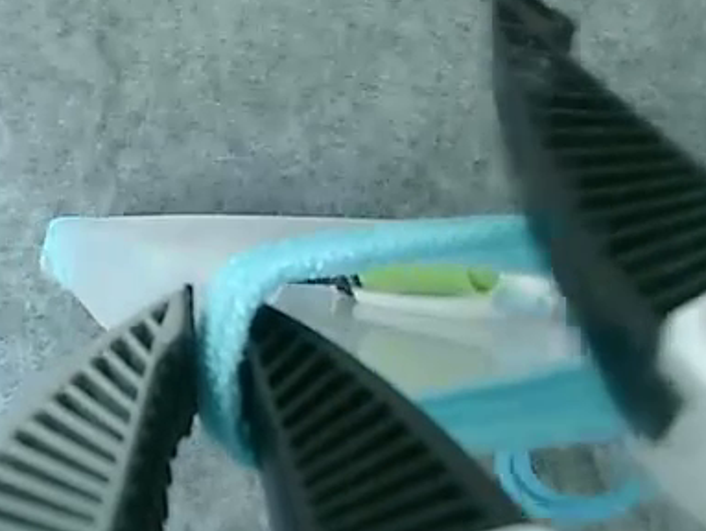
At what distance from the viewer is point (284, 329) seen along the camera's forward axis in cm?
11.9

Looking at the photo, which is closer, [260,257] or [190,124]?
[260,257]

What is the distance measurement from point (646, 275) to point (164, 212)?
0.860ft

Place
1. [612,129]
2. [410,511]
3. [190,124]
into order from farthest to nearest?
[190,124] > [612,129] > [410,511]

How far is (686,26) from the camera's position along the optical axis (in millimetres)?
383

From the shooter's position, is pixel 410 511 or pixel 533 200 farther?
pixel 533 200

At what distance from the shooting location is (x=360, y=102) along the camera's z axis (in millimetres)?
358

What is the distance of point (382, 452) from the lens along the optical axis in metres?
0.095

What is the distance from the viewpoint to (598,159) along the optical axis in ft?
0.371

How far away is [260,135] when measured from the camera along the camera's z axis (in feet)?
1.147

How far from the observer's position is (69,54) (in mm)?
349

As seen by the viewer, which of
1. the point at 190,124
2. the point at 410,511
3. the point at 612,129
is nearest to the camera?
the point at 410,511

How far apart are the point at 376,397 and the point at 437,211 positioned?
0.829 ft

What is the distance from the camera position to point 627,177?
11.1cm

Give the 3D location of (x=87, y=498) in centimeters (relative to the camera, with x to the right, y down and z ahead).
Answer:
(-2.8, 2.5, 8.8)

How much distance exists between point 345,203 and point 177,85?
0.292 feet

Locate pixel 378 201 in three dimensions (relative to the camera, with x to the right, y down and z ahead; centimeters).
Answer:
(1.1, -2.7, 34.9)

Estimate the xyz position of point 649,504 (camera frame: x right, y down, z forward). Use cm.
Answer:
(11.0, 8.9, 32.9)

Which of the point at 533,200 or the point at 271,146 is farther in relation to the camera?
the point at 271,146

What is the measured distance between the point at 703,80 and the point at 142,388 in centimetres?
34.1

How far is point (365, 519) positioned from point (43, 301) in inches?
10.53

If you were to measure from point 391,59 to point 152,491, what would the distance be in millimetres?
293

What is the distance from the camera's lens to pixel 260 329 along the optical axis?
12.0 cm
